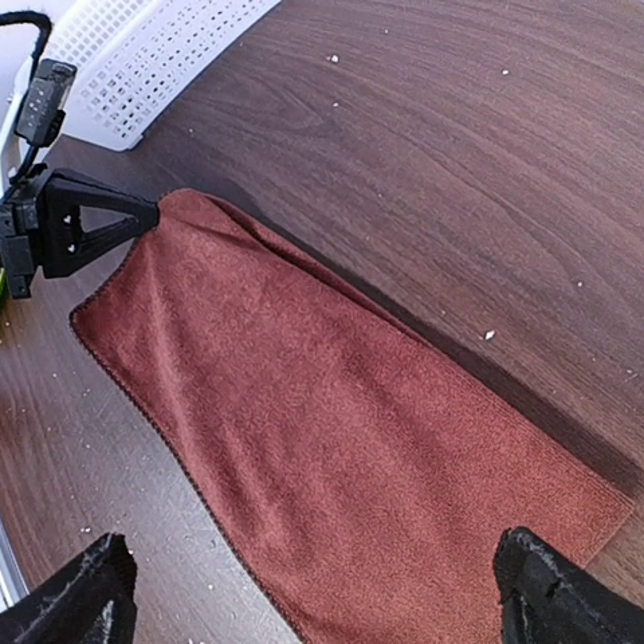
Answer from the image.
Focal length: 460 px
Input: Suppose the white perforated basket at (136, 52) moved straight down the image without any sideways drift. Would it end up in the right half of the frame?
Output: no
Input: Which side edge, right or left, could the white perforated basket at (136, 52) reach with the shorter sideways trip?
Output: left
